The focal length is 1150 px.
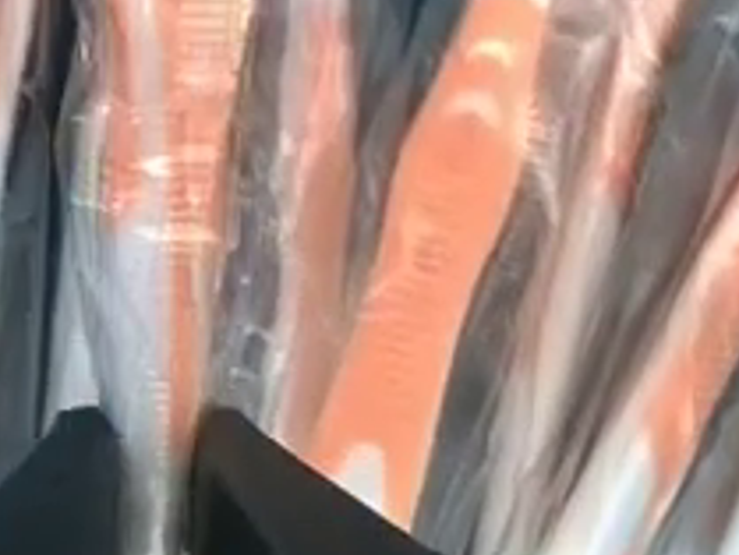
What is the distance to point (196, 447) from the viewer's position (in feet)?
0.316

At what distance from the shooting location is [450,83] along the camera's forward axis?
125mm

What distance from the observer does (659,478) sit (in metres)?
0.136

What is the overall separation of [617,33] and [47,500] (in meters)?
0.077

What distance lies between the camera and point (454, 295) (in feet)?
0.420

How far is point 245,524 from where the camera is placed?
8.1 cm

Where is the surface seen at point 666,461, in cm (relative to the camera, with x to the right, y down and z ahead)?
(3.1, 2.0, 13.6)

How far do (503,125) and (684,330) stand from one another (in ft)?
0.095

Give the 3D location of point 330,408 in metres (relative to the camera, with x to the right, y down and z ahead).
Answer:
(-0.005, 0.014, 0.127)

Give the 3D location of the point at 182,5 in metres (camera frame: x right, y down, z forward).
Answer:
(-0.019, -0.028, 0.118)

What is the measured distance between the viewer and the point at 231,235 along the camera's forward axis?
12.3cm

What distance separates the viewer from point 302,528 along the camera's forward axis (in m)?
0.080

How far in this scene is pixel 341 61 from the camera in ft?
0.408

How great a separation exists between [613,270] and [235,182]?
0.041 m

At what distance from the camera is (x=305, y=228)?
12.6 centimetres

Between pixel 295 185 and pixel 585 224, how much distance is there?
0.099 ft

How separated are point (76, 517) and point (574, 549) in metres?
0.072
